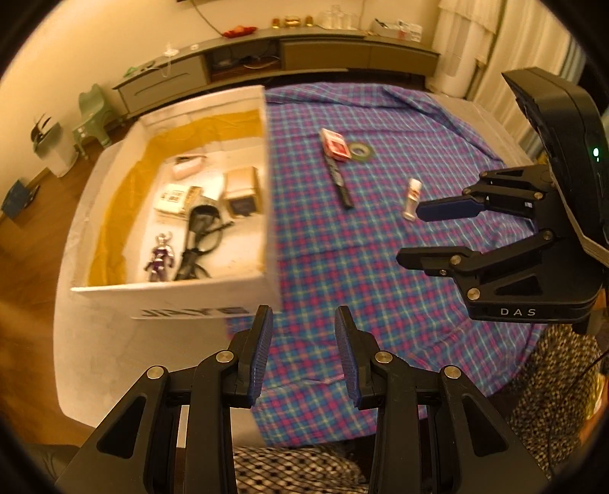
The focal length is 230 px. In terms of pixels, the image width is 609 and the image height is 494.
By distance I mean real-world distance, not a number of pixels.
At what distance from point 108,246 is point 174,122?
0.749 feet

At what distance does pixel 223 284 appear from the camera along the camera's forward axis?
16.3 cm

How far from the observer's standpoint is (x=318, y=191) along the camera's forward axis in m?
0.341

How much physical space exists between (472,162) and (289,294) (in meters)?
0.458

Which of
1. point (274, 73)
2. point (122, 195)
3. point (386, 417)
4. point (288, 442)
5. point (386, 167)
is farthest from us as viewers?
point (274, 73)

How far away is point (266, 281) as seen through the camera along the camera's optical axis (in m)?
0.167

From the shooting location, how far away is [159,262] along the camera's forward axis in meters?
0.284

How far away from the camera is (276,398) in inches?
8.71

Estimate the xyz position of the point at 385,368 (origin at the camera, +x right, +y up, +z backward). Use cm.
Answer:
(2.9, -4.0, -6.9)

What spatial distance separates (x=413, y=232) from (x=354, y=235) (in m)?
0.089

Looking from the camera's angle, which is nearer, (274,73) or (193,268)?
(193,268)

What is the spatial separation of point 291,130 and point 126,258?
36.7 cm

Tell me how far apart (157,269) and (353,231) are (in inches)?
10.83

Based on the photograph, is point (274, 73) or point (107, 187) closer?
point (107, 187)

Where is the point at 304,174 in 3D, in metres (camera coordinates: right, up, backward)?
(0.005, 0.124, -0.359)

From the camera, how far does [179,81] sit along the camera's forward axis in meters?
0.975

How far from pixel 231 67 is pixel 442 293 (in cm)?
160.8

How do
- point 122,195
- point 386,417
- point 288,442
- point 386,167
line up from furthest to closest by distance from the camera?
point 386,167 > point 122,195 > point 288,442 > point 386,417

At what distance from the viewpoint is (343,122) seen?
422mm

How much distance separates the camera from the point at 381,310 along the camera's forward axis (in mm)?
262

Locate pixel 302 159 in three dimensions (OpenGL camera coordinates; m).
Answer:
(0.002, 0.157, -0.374)

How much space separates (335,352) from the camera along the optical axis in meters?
0.243

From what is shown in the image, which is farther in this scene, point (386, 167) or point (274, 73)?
point (274, 73)
